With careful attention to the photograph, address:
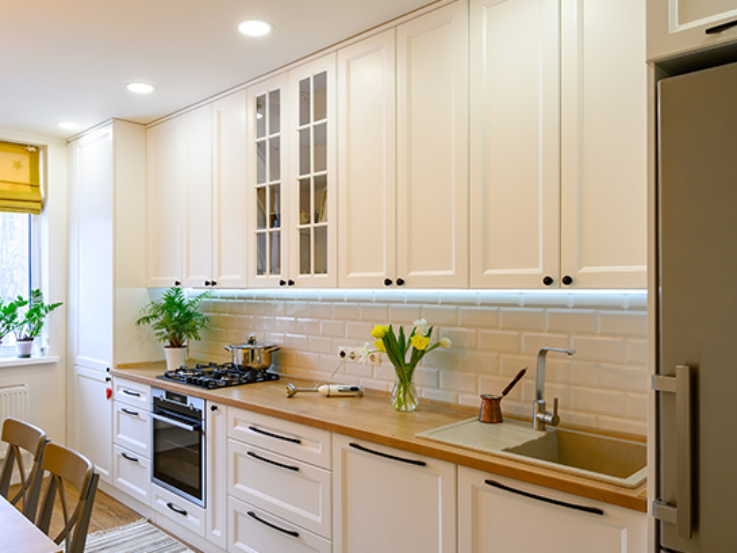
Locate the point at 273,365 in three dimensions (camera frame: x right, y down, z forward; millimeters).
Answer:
(-586, 544, 3537)

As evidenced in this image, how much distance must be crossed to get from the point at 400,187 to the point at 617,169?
2.82 feet

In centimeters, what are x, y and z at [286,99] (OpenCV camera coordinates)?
(-44, -92, 307)

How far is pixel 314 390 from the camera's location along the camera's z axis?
9.90ft

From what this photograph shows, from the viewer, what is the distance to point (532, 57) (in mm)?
2159

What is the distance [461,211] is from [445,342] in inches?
23.8

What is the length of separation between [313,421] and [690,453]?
1.38 m

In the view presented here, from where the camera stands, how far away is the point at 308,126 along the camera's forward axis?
9.69 feet

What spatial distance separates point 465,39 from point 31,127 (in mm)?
3354

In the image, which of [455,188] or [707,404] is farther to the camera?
[455,188]

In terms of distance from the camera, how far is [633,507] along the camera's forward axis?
1603 mm

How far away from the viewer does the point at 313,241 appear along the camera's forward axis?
2922 mm

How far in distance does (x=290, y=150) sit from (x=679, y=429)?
218 cm

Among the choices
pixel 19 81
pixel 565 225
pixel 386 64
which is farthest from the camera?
pixel 19 81

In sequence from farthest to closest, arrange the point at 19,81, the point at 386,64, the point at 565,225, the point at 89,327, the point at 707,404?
the point at 89,327 → the point at 19,81 → the point at 386,64 → the point at 565,225 → the point at 707,404

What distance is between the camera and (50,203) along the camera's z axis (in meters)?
4.35

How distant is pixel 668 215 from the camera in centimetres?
151

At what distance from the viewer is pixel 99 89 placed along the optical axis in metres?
3.31

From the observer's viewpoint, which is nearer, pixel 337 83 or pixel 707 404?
pixel 707 404

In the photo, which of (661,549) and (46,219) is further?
(46,219)

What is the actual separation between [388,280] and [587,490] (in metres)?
1.17

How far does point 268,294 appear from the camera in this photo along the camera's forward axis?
361 cm

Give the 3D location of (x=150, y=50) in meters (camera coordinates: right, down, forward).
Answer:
(-1.06, -1.10, 2.79)
